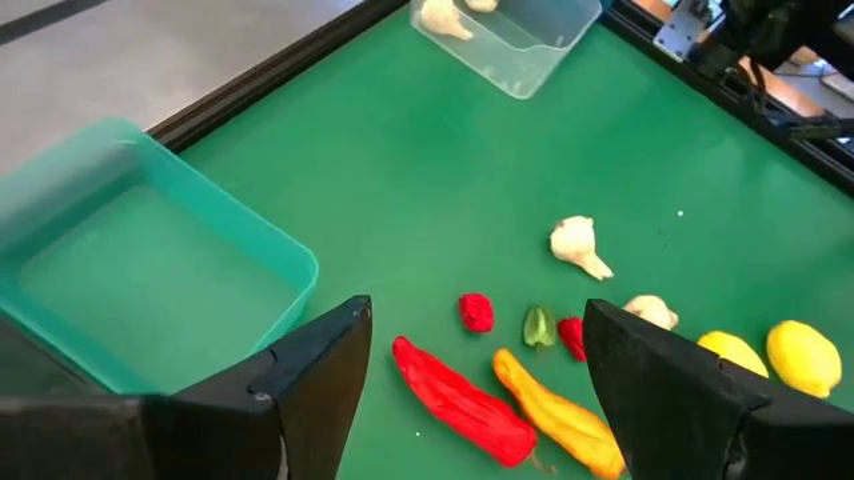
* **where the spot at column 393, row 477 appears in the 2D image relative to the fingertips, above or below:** below
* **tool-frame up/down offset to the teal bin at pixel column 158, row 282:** down 0.076 m
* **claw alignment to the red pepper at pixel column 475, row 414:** right 0.021 m, then down 0.160 m
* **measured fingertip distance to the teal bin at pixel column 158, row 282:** 0.288 m
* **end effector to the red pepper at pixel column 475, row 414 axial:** 0.148 m
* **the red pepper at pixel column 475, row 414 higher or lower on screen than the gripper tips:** lower
